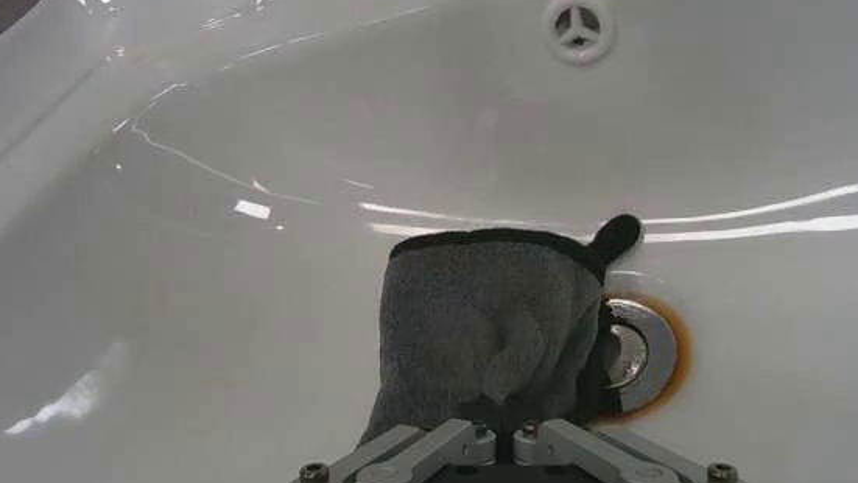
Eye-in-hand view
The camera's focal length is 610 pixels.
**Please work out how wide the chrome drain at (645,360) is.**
Approx. 2.6 centimeters

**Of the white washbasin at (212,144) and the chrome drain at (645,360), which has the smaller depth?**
The chrome drain

